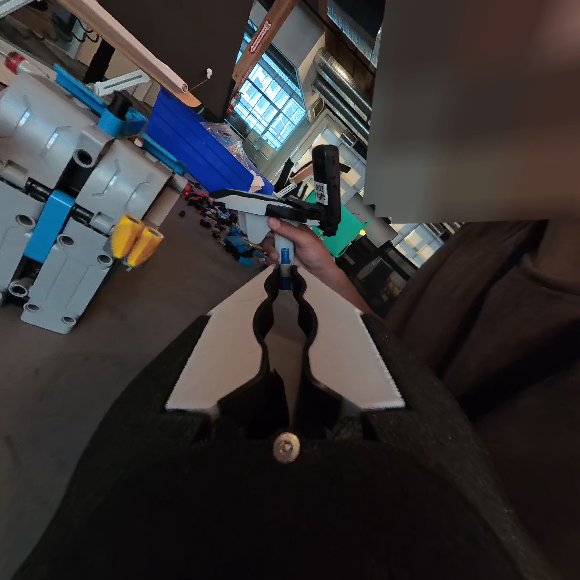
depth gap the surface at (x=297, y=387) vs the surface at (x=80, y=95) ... 15 centimeters
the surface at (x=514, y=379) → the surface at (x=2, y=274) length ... 36 centimeters
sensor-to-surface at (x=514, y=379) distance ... 21 centimeters
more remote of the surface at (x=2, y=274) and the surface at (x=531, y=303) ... The surface at (x=531, y=303)
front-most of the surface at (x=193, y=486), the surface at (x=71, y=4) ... The surface at (x=193, y=486)
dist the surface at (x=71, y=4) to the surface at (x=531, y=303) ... 57 centimeters
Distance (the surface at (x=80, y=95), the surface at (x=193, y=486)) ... 17 centimeters
